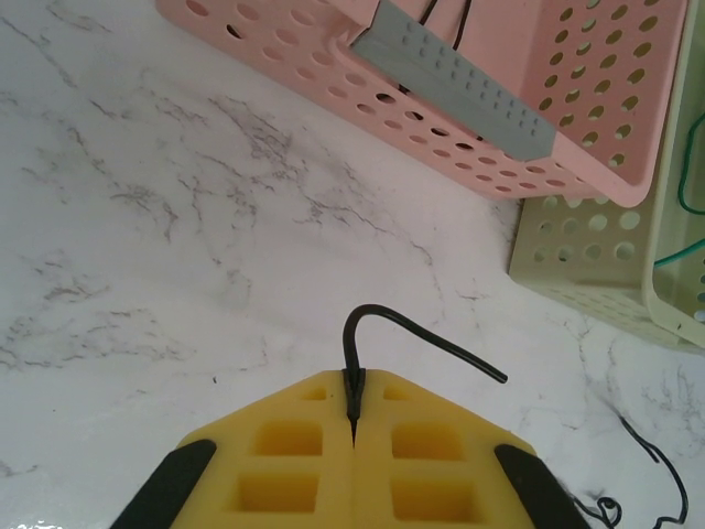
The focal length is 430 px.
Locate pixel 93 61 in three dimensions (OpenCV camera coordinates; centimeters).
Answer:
(-9.4, -7.4, 15.6)

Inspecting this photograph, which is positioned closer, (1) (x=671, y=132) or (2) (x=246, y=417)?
(2) (x=246, y=417)

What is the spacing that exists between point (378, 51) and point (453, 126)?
0.06 metres

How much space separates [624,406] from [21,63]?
399 millimetres

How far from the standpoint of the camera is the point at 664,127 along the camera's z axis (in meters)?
0.19

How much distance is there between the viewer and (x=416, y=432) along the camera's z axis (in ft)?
0.24

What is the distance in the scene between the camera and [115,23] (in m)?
0.16

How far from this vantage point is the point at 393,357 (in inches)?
8.59

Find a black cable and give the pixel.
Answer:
(425, 335)

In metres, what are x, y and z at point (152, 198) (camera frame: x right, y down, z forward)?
(-0.077, -0.025, 0.165)

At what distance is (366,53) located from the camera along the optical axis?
125 millimetres

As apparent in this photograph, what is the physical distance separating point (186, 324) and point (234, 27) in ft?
0.38

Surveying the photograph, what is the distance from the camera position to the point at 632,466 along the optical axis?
321 millimetres

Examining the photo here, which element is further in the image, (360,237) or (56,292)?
(360,237)

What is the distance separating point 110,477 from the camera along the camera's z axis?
158 millimetres

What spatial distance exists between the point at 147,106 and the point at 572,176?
17.7cm

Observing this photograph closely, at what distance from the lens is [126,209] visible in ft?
0.53
